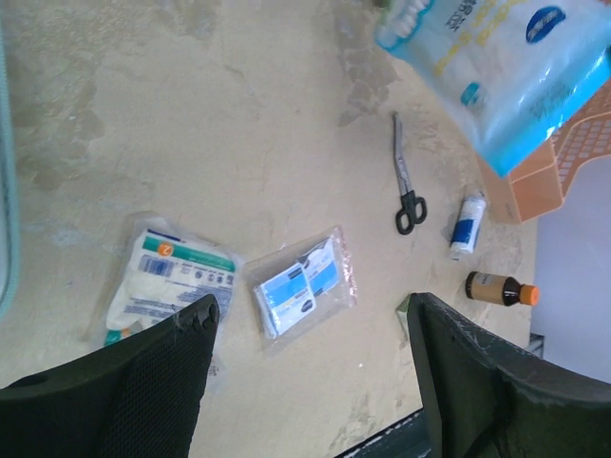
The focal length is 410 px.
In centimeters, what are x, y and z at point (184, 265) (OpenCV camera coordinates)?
(-8.8, 2.7, 31.0)

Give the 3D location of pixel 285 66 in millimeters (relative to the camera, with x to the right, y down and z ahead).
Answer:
(-17, -146, 373)

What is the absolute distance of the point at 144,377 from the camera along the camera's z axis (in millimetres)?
93

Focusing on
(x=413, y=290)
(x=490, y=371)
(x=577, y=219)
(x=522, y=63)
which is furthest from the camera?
(x=577, y=219)

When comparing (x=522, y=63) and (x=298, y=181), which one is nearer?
(x=522, y=63)

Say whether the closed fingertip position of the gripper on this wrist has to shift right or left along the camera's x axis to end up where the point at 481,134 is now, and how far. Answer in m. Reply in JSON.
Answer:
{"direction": "right", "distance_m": 0.094}

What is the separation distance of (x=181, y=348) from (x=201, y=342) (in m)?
0.016

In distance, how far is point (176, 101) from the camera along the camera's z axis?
31.3 centimetres

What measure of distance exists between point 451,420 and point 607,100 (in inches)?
32.87

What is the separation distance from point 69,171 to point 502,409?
0.281 m

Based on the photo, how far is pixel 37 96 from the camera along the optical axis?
26.0 centimetres

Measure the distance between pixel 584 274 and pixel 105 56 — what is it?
87.3 centimetres

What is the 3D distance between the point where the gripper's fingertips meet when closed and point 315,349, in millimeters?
290

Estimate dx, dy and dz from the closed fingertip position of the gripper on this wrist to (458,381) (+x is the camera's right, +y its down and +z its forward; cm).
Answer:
(3.4, 1.3, -4.6)

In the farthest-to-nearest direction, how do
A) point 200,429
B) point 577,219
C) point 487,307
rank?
point 577,219 > point 487,307 > point 200,429

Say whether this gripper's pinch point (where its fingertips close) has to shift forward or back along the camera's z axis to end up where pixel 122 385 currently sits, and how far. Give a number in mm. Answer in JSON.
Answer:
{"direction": "back", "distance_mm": 64}

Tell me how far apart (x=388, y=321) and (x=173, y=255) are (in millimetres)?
290

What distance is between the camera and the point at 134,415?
0.089 metres

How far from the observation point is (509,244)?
714mm

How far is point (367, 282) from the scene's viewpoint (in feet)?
1.526

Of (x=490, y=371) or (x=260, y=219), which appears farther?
(x=260, y=219)

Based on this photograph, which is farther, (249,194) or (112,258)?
(249,194)

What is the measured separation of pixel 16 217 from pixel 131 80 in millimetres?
141

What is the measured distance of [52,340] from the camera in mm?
274

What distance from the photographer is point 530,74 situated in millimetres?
206

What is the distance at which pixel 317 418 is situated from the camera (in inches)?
17.01

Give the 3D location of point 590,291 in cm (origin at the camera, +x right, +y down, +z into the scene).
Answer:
(57.0, 12.5, 76.6)
